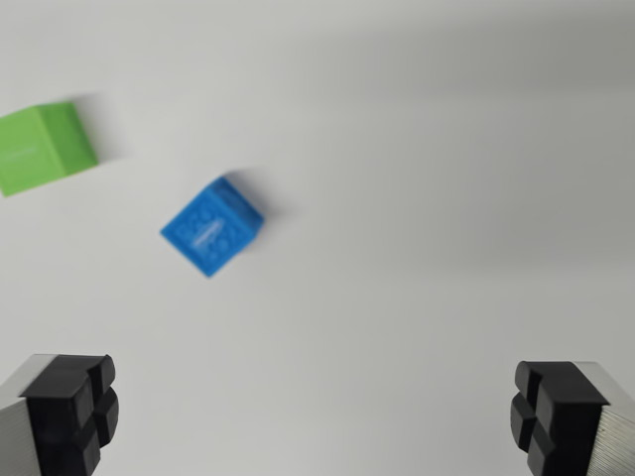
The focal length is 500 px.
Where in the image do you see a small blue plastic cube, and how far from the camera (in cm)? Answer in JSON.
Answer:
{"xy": [212, 226], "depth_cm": 38.6}

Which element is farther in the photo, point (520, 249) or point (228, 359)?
point (228, 359)

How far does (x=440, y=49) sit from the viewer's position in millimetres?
389

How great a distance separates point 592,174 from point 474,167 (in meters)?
0.096

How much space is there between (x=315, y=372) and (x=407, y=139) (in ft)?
0.755

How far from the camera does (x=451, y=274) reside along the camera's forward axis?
442mm

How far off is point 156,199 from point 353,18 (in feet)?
0.716

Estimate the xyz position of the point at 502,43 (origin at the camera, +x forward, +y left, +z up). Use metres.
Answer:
(0.387, -0.135, 0.150)

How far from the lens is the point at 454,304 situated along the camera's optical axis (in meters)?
0.451

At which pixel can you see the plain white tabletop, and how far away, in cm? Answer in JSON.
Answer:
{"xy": [427, 198], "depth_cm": 42.3}

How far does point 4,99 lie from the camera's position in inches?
16.11

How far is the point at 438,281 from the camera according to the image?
44.5 centimetres

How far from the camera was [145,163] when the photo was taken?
42.1 cm

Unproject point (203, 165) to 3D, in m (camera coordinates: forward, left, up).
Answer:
(0.420, 0.102, 0.062)

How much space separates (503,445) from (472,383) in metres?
0.077

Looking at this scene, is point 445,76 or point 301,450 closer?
point 445,76

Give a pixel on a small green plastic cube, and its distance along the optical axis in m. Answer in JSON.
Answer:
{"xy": [43, 147], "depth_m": 0.369}

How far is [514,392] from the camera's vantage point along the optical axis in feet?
1.556

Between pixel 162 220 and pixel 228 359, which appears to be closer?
pixel 162 220

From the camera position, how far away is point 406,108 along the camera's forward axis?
0.403 meters
